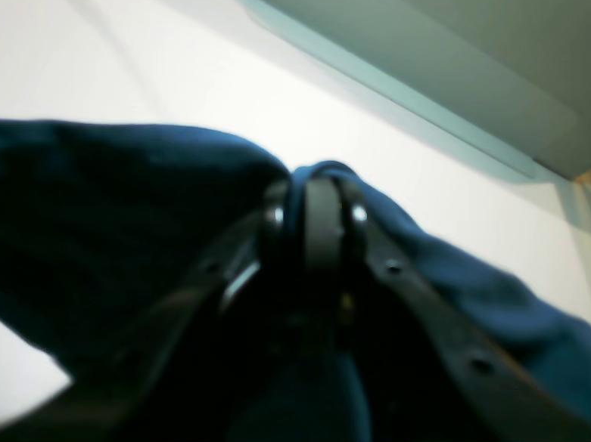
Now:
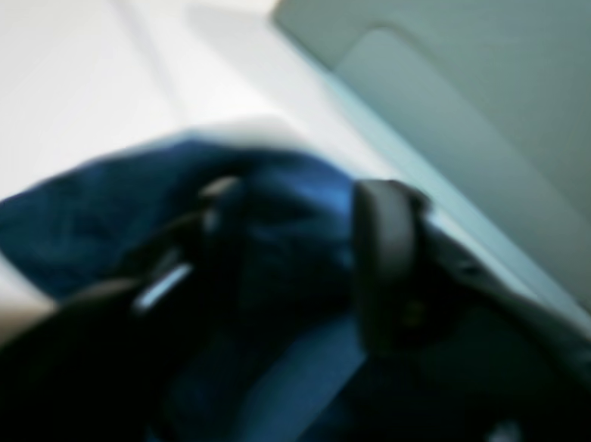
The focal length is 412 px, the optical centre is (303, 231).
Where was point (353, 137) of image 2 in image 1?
[284, 45]
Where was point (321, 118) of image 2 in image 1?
[249, 33]
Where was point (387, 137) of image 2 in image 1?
[318, 42]
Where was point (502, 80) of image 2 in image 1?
out of view
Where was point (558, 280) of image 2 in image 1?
[511, 142]
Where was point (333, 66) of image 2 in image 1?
out of view
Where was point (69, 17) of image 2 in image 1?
out of view
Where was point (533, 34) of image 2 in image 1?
out of view
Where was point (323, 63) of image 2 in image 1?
out of view
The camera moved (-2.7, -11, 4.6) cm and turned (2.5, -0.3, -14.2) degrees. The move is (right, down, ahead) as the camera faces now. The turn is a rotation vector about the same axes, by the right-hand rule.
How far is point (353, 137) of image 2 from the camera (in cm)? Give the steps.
Match in image 1: (284, 45)
Lens distortion: small
Without the rotation = (284, 45) rotated by (-2.5, 0.3, 14.2) degrees = (330, 67)
Parallax in y = 67 - 137 = -70 px
Pixels from centre = 67 - 231 = -164 px
Depth = (focal length * move down - pixels from centre * move ahead) / parallax = (412 * (-11) - (-164) * 4.6) / (-70) = (-4532 - (-754.4)) / (-70) = -3777.6 / (-70) = 54.0 cm
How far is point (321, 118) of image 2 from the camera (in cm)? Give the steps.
Match in image 1: (249, 33)
Lens distortion: small
Without the rotation = (249, 33) rotated by (-2.5, 0.3, 14.2) degrees = (299, 48)
Parallax in y = 48 - 118 = -70 px
Pixels from centre = 48 - 231 = -183 px
Depth = (focal length * move down - pixels from centre * move ahead) / parallax = (412 * (-11) - (-183) * 4.6) / (-70) = (-4532 - (-841.8)) / (-70) = -3690.2 / (-70) = 52.7 cm
